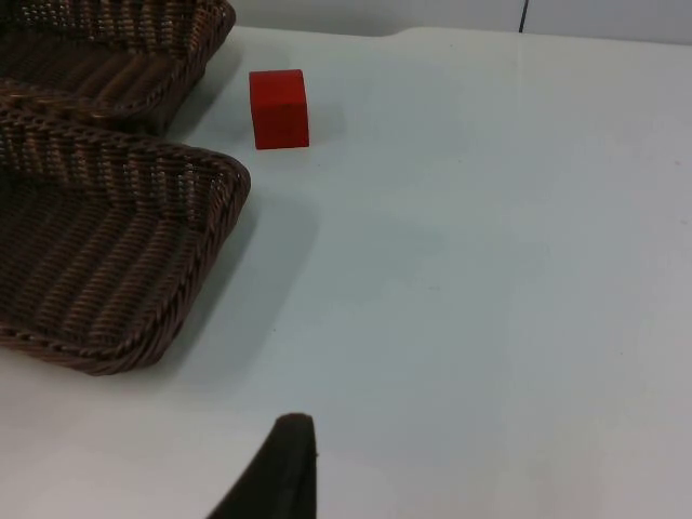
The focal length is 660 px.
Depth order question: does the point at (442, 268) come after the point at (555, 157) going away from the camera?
No.

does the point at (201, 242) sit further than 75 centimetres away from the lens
No.

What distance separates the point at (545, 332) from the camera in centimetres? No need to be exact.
Around 46 centimetres.

